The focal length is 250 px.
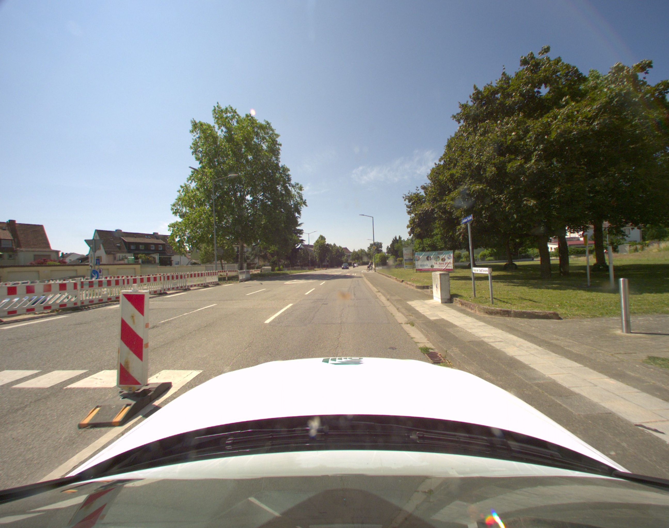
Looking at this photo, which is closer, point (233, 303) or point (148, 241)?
point (233, 303)

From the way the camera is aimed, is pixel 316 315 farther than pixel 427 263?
No

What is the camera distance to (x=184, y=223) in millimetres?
26994

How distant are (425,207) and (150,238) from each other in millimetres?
73986

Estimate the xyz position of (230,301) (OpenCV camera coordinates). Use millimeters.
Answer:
(-4547, 1618, 10465)

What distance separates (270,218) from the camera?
32004mm

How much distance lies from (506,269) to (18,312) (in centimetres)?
2827

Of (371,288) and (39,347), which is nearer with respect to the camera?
(39,347)

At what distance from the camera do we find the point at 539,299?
6901mm

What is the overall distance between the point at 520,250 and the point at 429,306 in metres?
63.5

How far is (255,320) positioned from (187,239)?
28.0 metres

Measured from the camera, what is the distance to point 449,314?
21.6 feet

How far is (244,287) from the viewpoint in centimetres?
1698

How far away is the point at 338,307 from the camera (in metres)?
8.65

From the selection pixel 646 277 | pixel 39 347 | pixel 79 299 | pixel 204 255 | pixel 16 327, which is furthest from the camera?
pixel 204 255

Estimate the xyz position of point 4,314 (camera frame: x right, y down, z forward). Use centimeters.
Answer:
(-994, 151, 743)

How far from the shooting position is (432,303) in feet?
26.8

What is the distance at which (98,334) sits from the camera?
565cm

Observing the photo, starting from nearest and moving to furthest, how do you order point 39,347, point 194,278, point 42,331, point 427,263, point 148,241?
point 39,347 < point 42,331 < point 194,278 < point 427,263 < point 148,241

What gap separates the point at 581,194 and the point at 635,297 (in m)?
4.91

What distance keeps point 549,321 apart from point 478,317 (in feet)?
4.31

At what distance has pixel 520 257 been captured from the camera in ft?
178

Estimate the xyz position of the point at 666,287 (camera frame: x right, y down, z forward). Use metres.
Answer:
(10.45, 0.80, 7.99)
